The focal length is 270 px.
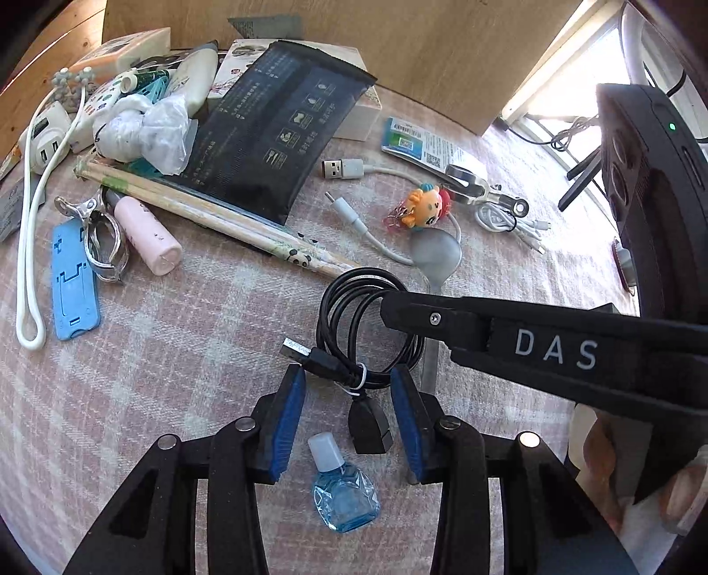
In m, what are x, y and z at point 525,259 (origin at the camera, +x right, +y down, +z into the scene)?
(0.160, -0.037, 0.209)

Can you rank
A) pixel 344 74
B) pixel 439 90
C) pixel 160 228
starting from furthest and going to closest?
pixel 439 90
pixel 344 74
pixel 160 228

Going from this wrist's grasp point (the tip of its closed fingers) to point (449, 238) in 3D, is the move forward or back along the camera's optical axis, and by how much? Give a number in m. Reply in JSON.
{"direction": "forward", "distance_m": 0.038}

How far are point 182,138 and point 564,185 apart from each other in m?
0.490

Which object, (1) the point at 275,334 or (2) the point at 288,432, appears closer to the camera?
(2) the point at 288,432

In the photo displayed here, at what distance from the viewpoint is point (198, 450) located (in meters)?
0.065

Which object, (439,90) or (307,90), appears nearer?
(307,90)

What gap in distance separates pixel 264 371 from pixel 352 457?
63 millimetres

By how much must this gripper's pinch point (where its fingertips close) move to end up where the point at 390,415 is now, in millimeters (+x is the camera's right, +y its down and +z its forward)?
(22, 27, 4)

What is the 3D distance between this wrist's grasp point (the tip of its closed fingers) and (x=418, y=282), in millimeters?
70

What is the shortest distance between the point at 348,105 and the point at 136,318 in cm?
17.0

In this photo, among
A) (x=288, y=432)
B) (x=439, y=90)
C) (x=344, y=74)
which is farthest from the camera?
(x=439, y=90)

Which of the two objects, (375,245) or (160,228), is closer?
(160,228)

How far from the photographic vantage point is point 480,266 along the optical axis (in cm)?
18.6

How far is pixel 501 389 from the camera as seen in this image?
0.161m

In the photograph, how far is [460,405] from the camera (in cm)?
14.9

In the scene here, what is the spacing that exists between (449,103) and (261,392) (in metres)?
0.300

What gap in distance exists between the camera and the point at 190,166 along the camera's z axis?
114mm

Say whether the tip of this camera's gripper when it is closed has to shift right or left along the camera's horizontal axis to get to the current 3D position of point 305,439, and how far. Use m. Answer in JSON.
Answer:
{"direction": "left", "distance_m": 0.021}

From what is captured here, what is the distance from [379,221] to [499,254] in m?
0.109

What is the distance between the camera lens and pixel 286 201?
0.446ft

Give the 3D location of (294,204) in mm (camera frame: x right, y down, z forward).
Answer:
(-33, -57, 152)

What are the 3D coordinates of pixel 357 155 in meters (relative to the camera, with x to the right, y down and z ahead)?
(0.006, -0.106, 0.179)

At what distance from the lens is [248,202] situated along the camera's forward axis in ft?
0.426

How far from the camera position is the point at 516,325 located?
0.221ft

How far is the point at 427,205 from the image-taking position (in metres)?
0.151
